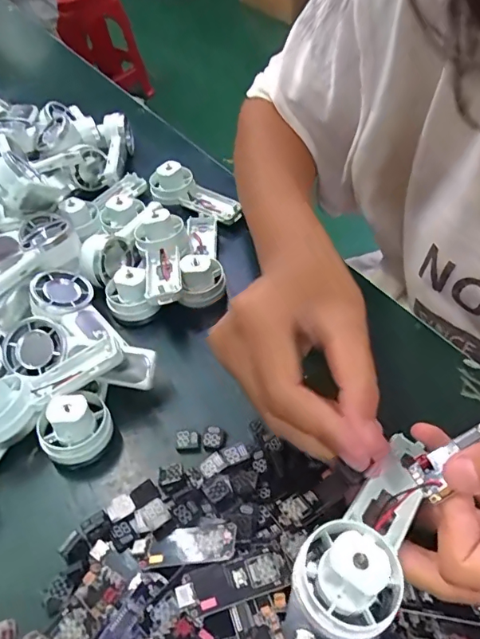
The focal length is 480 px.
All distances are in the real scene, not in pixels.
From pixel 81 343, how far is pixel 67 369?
0.061ft

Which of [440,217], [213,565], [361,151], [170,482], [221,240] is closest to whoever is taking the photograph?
[213,565]

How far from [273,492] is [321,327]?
3.74 inches

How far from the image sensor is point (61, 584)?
22.9 centimetres

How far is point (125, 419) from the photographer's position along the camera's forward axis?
11.42 inches

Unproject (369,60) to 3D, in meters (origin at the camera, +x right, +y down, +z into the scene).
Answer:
(0.079, -0.157, 0.291)

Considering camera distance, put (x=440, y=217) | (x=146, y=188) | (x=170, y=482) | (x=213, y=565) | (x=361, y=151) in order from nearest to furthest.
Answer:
(x=213, y=565) < (x=170, y=482) < (x=440, y=217) < (x=361, y=151) < (x=146, y=188)

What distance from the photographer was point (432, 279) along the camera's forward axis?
0.326 metres

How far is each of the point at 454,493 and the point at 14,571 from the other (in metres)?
0.233

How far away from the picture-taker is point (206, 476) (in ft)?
0.851

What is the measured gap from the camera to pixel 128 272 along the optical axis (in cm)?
33.0

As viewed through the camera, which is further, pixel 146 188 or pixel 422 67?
pixel 146 188

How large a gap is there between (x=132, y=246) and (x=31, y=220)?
7.8cm

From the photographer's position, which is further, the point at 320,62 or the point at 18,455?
the point at 320,62

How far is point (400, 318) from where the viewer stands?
12.89 inches

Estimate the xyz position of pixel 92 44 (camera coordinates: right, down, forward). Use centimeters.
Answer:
(-67.2, -125.9, 218.5)

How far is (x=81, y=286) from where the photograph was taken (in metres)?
0.336

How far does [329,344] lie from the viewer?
21.5 cm

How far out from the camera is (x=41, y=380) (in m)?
0.285

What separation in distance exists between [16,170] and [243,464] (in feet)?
0.915

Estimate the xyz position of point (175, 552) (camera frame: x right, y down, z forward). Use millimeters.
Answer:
(-31, 112, 229)

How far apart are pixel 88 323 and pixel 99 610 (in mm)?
165

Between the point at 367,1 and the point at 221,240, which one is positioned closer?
the point at 367,1
